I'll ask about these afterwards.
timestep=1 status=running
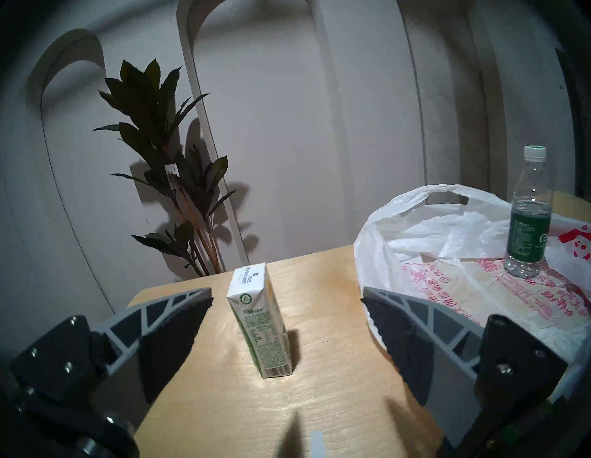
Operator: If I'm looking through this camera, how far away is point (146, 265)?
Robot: Around 1.59 m
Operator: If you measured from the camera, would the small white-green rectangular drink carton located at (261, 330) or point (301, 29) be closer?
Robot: The small white-green rectangular drink carton located at (261, 330)
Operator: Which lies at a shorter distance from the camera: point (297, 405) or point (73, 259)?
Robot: Point (297, 405)
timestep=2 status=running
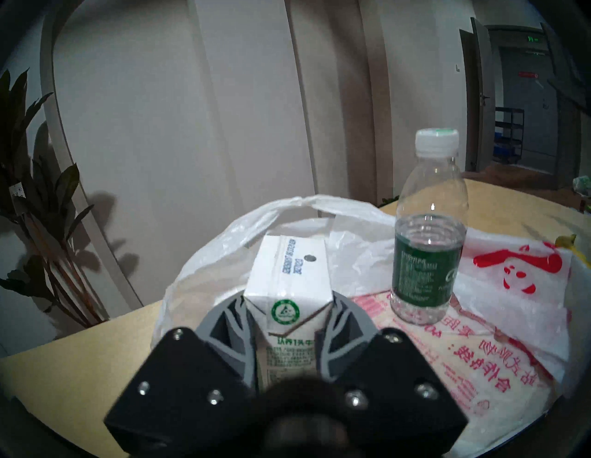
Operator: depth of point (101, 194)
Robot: Around 1.08 m
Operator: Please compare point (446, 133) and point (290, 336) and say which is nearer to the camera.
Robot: Point (290, 336)
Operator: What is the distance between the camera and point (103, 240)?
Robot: Around 1.11 m
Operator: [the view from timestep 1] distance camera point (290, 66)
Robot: Around 1.30 m
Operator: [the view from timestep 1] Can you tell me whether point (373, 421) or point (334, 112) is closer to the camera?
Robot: Point (373, 421)
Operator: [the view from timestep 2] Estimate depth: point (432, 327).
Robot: Around 0.21 m
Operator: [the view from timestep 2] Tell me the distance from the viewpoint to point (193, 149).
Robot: Around 1.25 m
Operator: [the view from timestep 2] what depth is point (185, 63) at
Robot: Around 1.08 m
